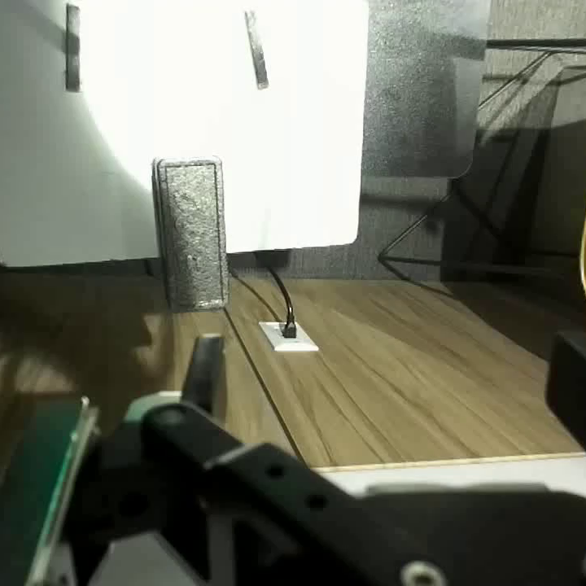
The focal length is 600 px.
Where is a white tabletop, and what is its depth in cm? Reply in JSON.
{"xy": [292, 163], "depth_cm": 49.0}
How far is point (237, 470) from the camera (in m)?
0.090
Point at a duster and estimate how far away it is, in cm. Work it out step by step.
Location: (194, 235)
Opposite edges: (186, 160), (196, 311)
Span in the image = sqrt((196 - 186)^2 + (311 - 160)^2) = 151 px
Actual span: about 12.2 cm
Depth = focal length * actual span / span in the image = 600 * 12.2 / 151 = 48.5 cm
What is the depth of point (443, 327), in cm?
129.7
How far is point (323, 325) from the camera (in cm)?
125.7
